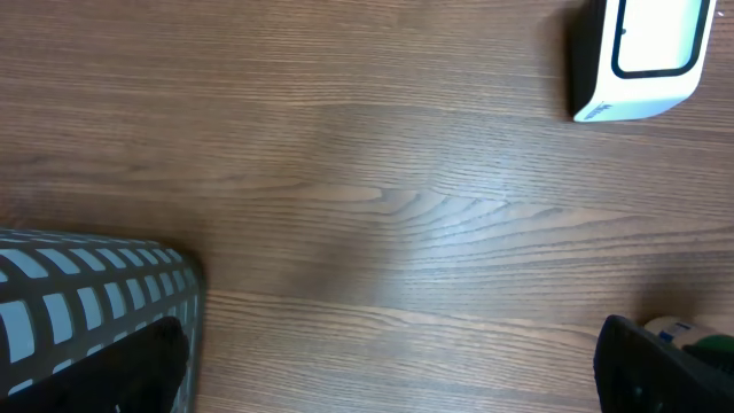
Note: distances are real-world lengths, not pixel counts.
Question: How far apart, point to point, are the spot at (x=91, y=203) and the spot at (x=670, y=210)?
Answer: The distance is about 610 mm.

Question: camera distance: the spot at (x=687, y=369) less than the spot at (x=716, y=178)? Yes or no?
Answer: yes

Question: Could you estimate how far the spot at (x=585, y=77) is from the camera?
Answer: The camera is 349 mm from the spot at (x=585, y=77).

Question: Taking depth into account, what's the distance between the spot at (x=244, y=224) and the spot at (x=716, y=178)?
Answer: Looks like 488 mm.

Question: Checking: how far is the spot at (x=483, y=52) from my camera right now?
Answer: About 388 mm.

Question: Guess how far the spot at (x=244, y=224) is from the lens.
Answer: It's 393 mm away.

Question: In this image, is the spot at (x=670, y=210) over 270 mm away from the camera? Yes or no?
Answer: yes

